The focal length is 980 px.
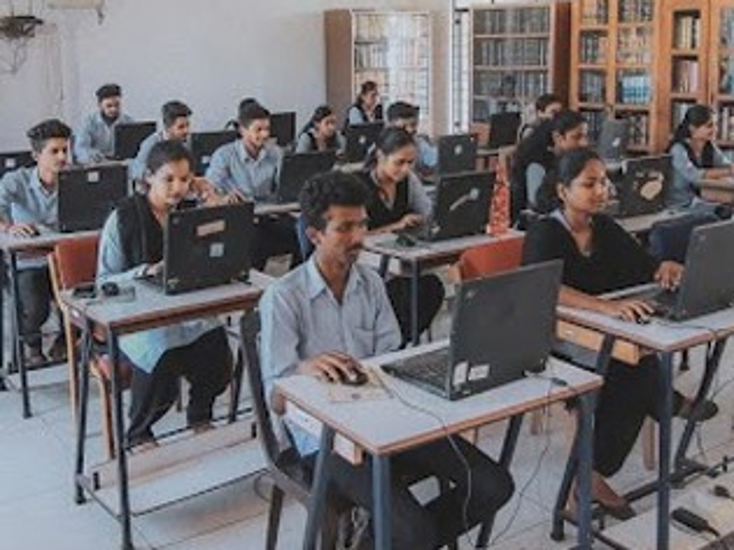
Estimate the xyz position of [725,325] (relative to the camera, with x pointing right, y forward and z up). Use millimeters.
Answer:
(1059, 2908, -147)

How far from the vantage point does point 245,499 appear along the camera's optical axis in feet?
11.5

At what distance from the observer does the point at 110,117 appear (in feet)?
25.5

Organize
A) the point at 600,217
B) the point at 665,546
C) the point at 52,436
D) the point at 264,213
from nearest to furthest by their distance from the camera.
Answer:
1. the point at 665,546
2. the point at 600,217
3. the point at 52,436
4. the point at 264,213

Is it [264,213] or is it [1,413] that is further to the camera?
[264,213]

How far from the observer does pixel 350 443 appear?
2.14m

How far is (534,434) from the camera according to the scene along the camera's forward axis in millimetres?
4147

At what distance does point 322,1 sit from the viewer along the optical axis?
32.9 feet

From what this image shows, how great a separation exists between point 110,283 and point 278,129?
5.23 m

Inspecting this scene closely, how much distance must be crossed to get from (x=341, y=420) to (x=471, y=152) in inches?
182

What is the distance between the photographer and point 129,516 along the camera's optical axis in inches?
123

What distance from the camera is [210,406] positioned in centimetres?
381

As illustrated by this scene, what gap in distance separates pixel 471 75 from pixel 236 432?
6639mm

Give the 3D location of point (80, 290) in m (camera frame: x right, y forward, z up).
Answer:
(-1.00, 3.37, -0.05)

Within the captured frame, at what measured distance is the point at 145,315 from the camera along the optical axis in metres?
3.11

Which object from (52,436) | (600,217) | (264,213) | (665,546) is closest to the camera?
(665,546)

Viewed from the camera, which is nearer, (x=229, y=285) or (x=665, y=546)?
(x=665, y=546)

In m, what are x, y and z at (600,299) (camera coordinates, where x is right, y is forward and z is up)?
(0.74, 3.14, -0.08)

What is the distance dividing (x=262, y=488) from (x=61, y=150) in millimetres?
2264

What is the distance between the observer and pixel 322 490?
7.56ft

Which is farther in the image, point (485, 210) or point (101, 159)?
point (101, 159)

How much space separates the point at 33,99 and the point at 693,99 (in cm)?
551

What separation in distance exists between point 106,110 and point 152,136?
52 centimetres
